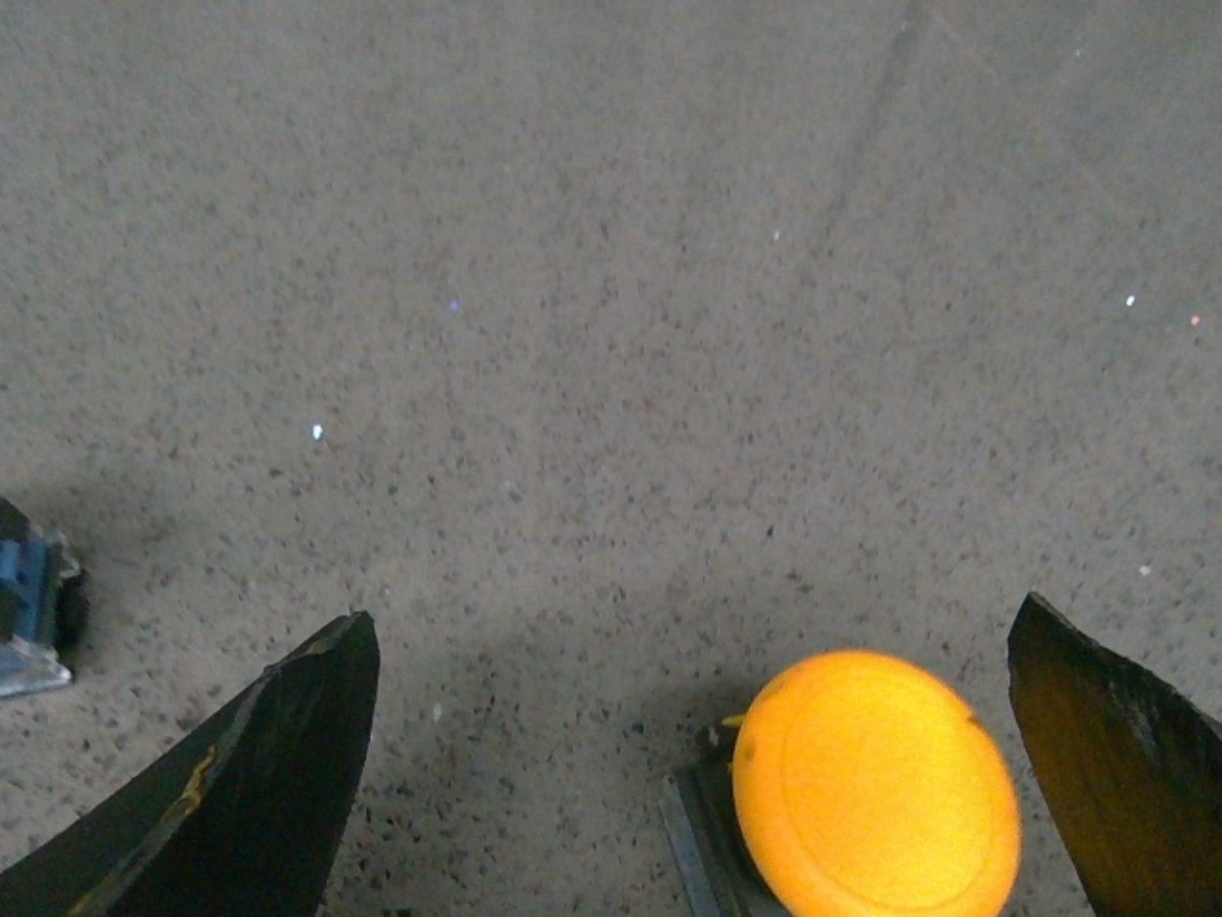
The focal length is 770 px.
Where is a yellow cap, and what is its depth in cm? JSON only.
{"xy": [879, 784], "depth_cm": 10.3}
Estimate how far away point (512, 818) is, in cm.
15.9
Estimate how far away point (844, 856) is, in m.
0.097
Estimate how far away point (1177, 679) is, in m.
0.196
